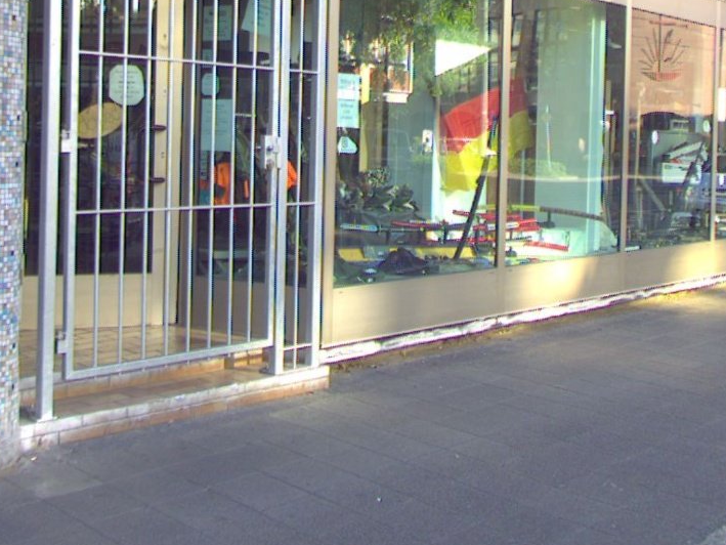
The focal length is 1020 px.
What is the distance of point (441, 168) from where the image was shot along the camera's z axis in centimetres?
799

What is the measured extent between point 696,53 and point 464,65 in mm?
4338

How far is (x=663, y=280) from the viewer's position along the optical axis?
900 centimetres

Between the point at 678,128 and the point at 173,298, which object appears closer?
the point at 173,298

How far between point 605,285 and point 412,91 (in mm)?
2073

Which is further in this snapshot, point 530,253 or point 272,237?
point 530,253

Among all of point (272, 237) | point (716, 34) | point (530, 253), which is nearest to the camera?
point (272, 237)

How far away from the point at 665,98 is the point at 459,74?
3.64 m

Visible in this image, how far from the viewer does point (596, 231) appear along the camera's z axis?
8.57 m

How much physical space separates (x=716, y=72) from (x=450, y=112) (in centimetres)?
505

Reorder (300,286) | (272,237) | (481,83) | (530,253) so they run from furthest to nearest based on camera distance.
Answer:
1. (481,83)
2. (530,253)
3. (272,237)
4. (300,286)

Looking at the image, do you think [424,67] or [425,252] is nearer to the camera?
[425,252]

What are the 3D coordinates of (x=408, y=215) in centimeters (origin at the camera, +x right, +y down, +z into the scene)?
(31, -40, 737)

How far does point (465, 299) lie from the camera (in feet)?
22.1

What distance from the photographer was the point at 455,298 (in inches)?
262

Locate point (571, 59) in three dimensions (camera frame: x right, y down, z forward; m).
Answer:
(1.70, -1.69, 8.44)

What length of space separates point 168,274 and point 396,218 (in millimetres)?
1928

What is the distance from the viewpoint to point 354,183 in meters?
7.76

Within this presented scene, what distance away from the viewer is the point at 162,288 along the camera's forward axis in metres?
6.01

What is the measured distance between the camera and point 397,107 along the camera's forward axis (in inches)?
320

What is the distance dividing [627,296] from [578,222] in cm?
72

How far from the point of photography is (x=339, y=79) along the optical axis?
5630mm

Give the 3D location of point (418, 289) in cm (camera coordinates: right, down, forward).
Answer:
(33, 9, 636)
